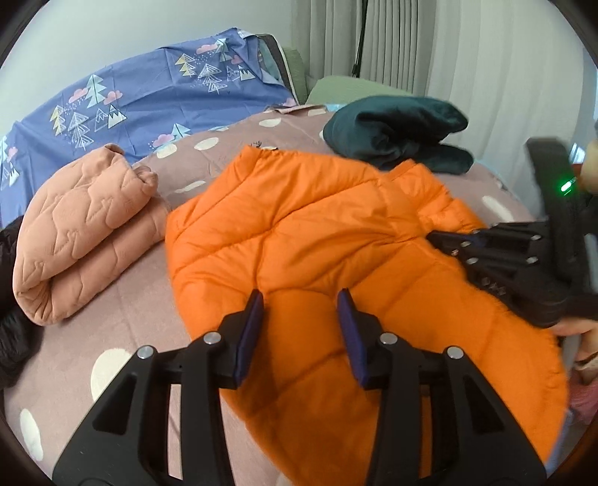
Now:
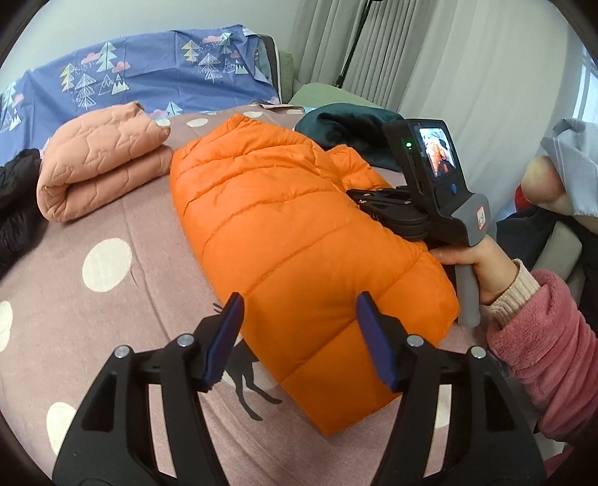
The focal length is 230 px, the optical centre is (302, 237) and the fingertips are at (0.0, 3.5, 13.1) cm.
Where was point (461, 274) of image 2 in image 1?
[570, 342]
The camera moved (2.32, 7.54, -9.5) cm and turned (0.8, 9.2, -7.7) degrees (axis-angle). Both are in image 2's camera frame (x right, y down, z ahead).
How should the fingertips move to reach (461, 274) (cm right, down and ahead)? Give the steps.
Same point in image 1: (570, 342)
Lens distortion: too large to triangulate
Depth ≈ 17.9 cm
Right of the camera ≈ 15.2 cm
Down from the camera ≈ 3.5 cm
From the fingertips = (right, down, depth) − fingertips = (15.2, 3.5, 17.9) − (0.0, 3.5, 13.1) = (15.2, 0.0, 4.8) cm
Is that point where the fingertips would close? no
